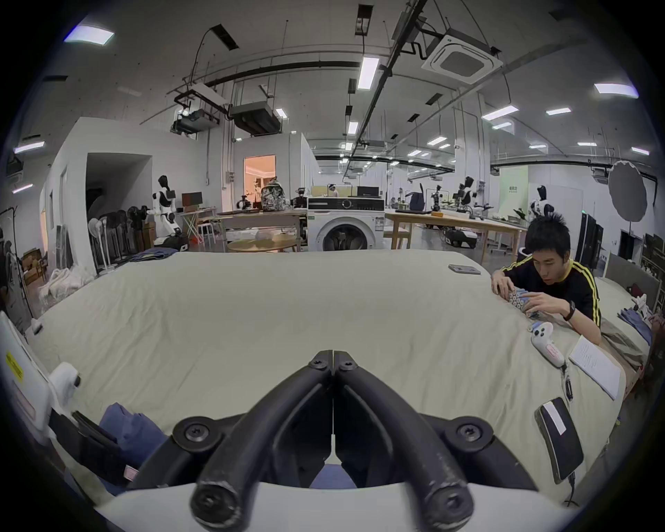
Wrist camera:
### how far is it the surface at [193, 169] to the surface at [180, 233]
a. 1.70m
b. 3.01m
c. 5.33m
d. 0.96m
b

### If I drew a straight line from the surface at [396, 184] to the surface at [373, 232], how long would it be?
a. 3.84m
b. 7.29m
b

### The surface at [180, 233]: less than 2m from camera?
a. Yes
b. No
b

